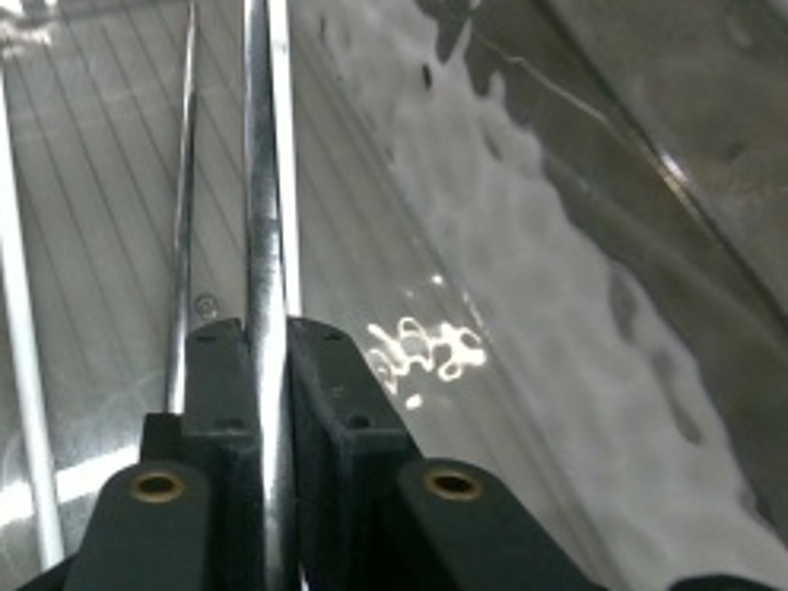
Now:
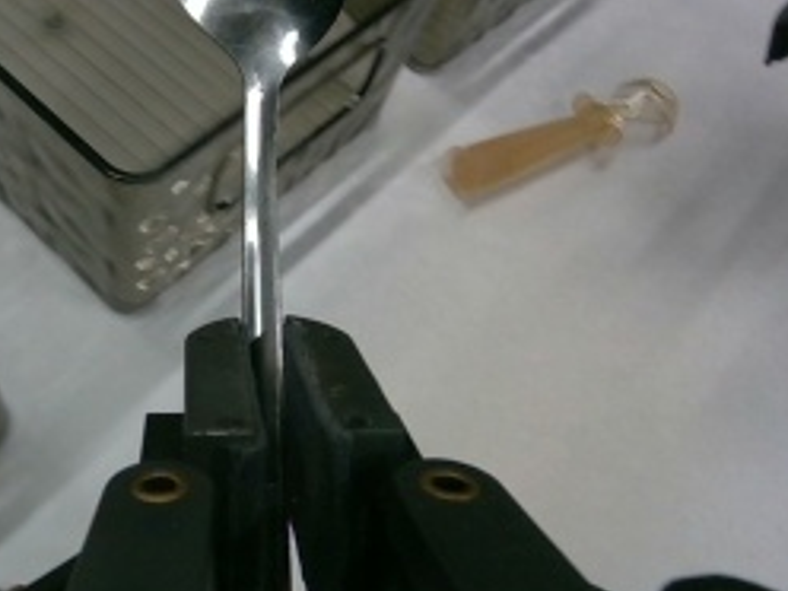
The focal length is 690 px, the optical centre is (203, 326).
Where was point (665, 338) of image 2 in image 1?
out of view
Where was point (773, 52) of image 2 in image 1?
out of view
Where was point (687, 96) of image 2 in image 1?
out of view
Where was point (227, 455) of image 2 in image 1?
on the gripper
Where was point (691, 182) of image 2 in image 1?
out of view
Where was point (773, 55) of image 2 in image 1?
out of view
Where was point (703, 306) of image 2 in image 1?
out of view
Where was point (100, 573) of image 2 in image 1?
on the gripper
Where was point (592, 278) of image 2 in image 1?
out of view
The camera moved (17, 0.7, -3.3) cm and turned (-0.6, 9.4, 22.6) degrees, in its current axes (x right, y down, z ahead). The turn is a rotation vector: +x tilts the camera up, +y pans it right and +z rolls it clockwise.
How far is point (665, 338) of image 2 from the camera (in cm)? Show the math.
In image 1: out of view, so can't triangulate
Depth by eye ≈ 26.0 cm
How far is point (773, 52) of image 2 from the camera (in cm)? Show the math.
In image 1: out of view, so can't triangulate
Depth by eye ≈ 23.5 cm
